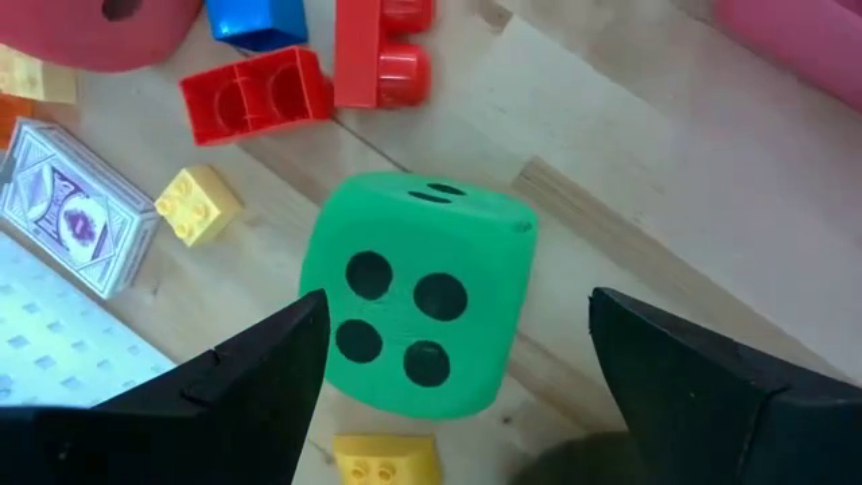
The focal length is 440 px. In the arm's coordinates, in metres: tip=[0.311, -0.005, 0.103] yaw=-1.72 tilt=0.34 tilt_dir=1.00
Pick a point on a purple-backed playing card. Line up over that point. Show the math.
Purple-backed playing card: pixel (70, 202)
Where the gripper would land: (493, 278)
Gap right in the image ~ -0.260 m
Gap up in the image ~ 0.006 m
Image right, in the arm's axes = (cos(yaw), sin(yaw)) = (cos(-1.72), sin(-1.72)) = (-0.149, -0.989)
Image up, in the arm's axes = (-sin(yaw), cos(yaw)) = (0.989, -0.149)
Move = gap right * image right + gap up * image up = -0.260 * (-0.149, -0.989) + 0.006 * (0.989, -0.149) = (0.045, 0.256) m
Goal = tip + move = (0.311, -0.005) + (0.045, 0.256) = (0.356, 0.251) m
Length of the move = sqrt(0.045**2 + 0.256**2) = 0.260 m
Lined up already (within 0.02 m)? 0.260 >= 0.02, so no
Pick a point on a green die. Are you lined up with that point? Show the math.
Green die: pixel (418, 262)
Where the gripper would land: (493, 278)
Gap right in the image ~ -0.024 m
Gap up in the image ~ 0.004 m
Image right, in the arm's axes = (cos(yaw), sin(yaw)) = (cos(-1.72), sin(-1.72)) = (-0.149, -0.989)
Image up, in the arm's axes = (-sin(yaw), cos(yaw)) = (0.989, -0.149)
Move = gap right * image right + gap up * image up = -0.024 * (-0.149, -0.989) + 0.004 * (0.989, -0.149) = (0.008, 0.023) m
Goal = tip + move = (0.311, -0.005) + (0.008, 0.023) = (0.319, 0.018) m
Length of the move = sqrt(0.008**2 + 0.023**2) = 0.024 m
Lined up (within 0.02 m)? 0.024 >= 0.02, so no
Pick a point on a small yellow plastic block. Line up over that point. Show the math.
Small yellow plastic block: pixel (381, 460)
Where the gripper would land: (493, 278)
Gap right in the image ~ -0.067 m
Gap up in the image ~ -0.129 m
Image right, in the arm's axes = (cos(yaw), sin(yaw)) = (cos(-1.72), sin(-1.72)) = (-0.149, -0.989)
Image up, in the arm's axes = (-sin(yaw), cos(yaw)) = (0.989, -0.149)
Move = gap right * image right + gap up * image up = -0.067 * (-0.149, -0.989) + (-0.129) * (0.989, -0.149) = (-0.118, 0.085) m
Goal = tip + move = (0.311, -0.005) + (-0.118, 0.085) = (0.193, 0.080) m
Length of the move = sqrt((-0.118)**2 + 0.085**2) = 0.145 m
Lined up already (within 0.02 m)? 0.145 >= 0.02, so no
